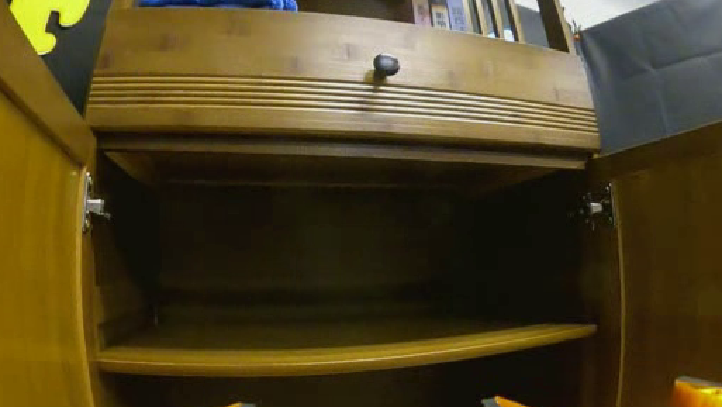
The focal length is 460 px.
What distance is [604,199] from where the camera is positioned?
1.541 feet

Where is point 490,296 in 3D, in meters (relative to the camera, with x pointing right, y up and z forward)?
(0.218, -0.178, 0.723)

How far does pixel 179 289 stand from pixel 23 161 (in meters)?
0.540

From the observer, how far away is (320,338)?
50.4cm

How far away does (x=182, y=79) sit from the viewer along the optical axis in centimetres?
37.9

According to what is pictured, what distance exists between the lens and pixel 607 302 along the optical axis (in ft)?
1.494

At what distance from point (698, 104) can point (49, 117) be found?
4.657ft

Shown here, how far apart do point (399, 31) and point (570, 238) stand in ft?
1.157

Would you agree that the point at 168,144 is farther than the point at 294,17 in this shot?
No

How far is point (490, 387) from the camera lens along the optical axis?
27.51 inches

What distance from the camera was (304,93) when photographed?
407mm

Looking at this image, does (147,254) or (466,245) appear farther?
(466,245)

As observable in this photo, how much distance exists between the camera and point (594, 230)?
0.484m

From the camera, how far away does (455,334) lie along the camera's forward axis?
508 millimetres

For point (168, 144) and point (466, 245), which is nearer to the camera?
point (168, 144)

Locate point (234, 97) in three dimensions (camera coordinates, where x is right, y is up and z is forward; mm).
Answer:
(-115, 109, 388)

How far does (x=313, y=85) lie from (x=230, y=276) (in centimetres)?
43.7
